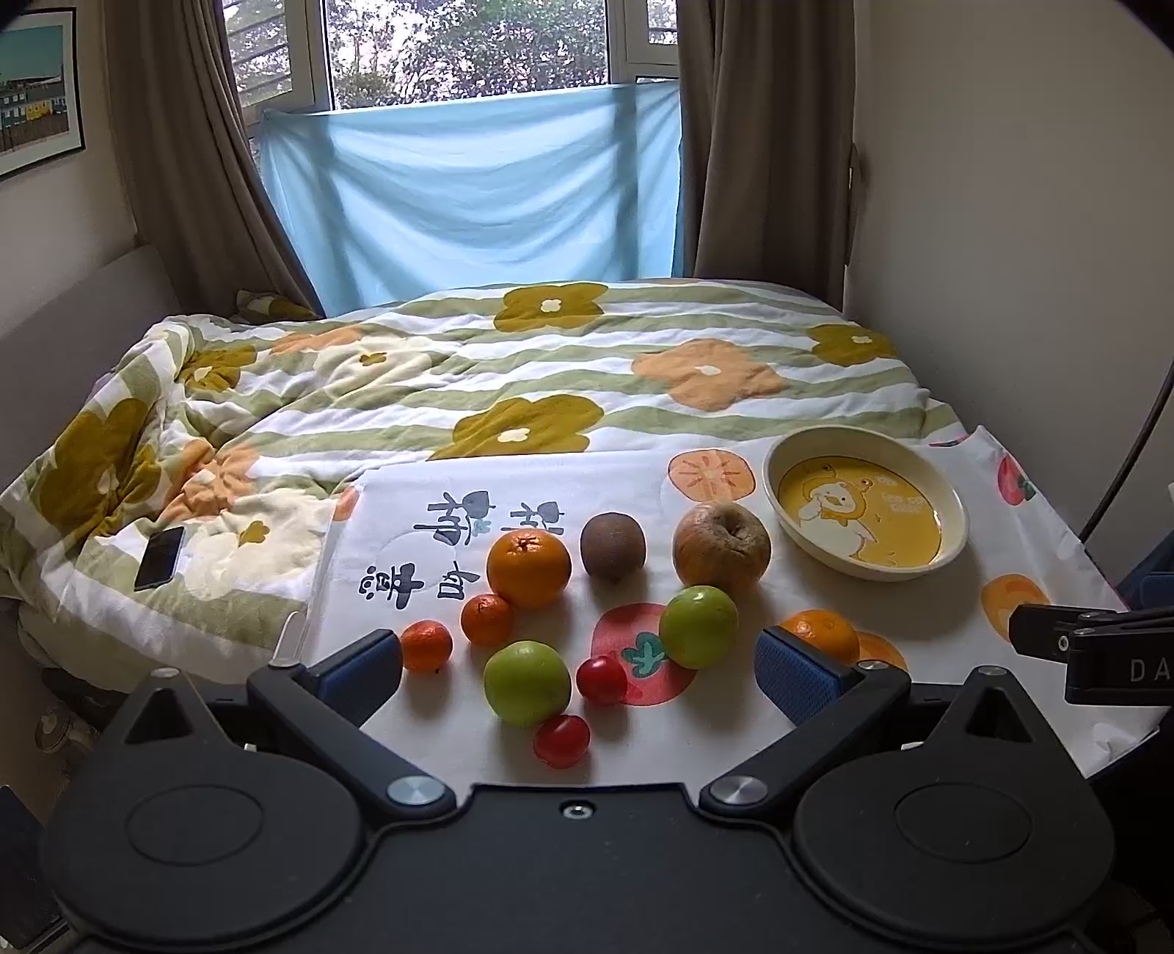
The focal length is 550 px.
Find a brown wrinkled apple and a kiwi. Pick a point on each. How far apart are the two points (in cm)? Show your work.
Brown wrinkled apple: pixel (719, 541), depth ≈ 35.4 cm
Kiwi: pixel (613, 551), depth ≈ 39.2 cm
Gap in the image plane ≈ 6.8 cm
Depth gap = 39.2 - 35.4 = 3.8 cm
Distance = √(gap in the image plane² + depth gap²) = √(6.8² + 3.8²) = 7.8 cm
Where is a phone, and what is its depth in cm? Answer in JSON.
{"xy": [161, 555], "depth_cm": 69.1}
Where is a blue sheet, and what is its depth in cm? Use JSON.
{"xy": [397, 203], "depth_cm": 141.4}
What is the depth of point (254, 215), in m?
1.261
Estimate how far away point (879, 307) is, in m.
1.289
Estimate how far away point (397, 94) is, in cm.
120.8
